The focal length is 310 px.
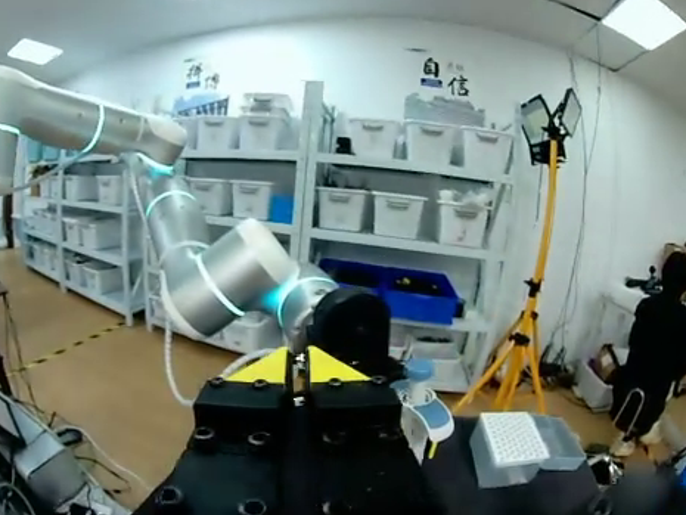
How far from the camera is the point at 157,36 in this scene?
206.1 centimetres

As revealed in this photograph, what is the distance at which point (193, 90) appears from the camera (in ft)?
7.222

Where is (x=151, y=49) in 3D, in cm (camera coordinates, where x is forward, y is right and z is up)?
(220.3, -189.8, 213.5)

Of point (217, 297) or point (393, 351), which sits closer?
point (217, 297)

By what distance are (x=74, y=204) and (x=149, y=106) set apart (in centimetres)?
118.4

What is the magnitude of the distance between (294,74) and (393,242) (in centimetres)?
150.8

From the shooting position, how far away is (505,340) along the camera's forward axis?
1.818 metres

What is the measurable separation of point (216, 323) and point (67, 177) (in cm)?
303.0

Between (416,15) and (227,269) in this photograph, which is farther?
(416,15)

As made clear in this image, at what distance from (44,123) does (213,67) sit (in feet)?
8.076

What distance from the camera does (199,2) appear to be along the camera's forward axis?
5.402 ft

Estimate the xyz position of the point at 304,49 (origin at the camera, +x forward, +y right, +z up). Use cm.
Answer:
(202.1, -25.0, 161.1)

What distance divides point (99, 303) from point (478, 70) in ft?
12.367

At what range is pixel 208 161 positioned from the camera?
2.208 meters

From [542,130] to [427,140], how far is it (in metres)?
0.652

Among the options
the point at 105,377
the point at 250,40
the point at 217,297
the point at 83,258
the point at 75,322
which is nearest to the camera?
the point at 217,297

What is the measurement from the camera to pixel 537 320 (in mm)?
2024

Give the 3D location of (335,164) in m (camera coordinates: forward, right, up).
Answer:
(2.019, -0.042, 0.619)

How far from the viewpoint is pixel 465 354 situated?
209.5 centimetres

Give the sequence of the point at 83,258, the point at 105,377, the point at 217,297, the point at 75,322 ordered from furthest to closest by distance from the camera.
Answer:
the point at 83,258 > the point at 75,322 > the point at 105,377 > the point at 217,297

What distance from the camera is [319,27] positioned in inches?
77.62

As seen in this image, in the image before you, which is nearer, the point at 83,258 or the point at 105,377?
the point at 105,377

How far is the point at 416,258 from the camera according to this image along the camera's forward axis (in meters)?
2.187
